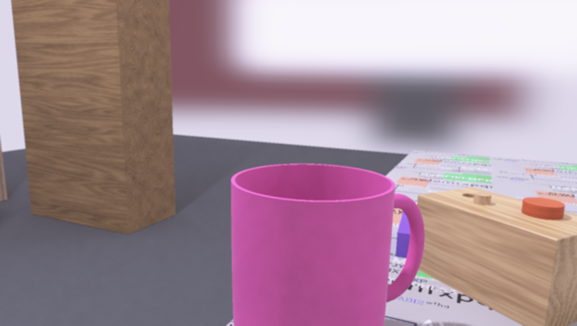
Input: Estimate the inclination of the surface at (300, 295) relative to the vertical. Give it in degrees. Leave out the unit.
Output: 1
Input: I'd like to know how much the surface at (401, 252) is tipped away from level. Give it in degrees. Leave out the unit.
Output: 90
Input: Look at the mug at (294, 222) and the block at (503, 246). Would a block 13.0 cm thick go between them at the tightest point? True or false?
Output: False
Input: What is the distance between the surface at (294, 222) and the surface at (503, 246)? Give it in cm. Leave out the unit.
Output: 18.9
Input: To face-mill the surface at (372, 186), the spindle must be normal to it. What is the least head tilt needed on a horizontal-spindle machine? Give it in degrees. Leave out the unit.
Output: 0
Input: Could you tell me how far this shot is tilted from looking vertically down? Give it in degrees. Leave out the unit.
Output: 79
